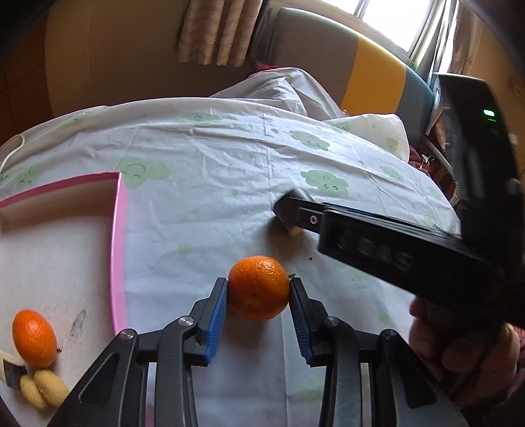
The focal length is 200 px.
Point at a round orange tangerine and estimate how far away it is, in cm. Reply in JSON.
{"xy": [259, 287], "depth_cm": 10.6}
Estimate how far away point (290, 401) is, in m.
0.097
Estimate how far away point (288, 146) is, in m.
0.252
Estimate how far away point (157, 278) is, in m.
0.126
